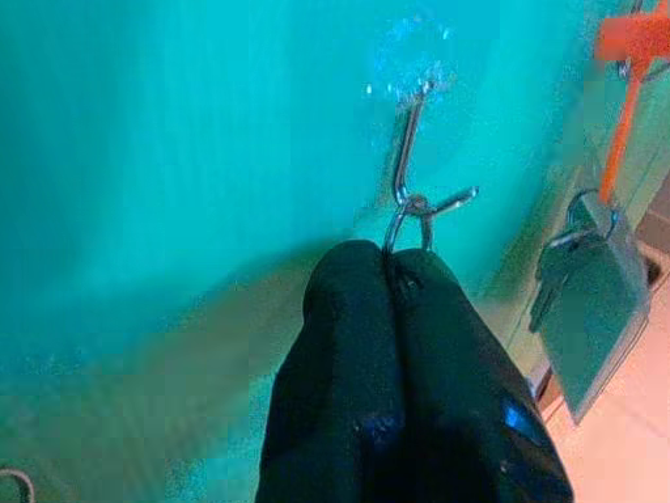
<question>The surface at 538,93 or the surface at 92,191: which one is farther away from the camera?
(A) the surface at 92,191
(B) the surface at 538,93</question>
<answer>B</answer>
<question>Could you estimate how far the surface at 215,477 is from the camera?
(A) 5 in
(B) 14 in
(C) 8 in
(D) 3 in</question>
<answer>A</answer>
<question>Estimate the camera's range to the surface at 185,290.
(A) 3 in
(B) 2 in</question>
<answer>A</answer>
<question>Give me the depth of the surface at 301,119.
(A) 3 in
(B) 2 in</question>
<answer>A</answer>
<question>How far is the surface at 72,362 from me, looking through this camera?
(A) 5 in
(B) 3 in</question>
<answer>B</answer>
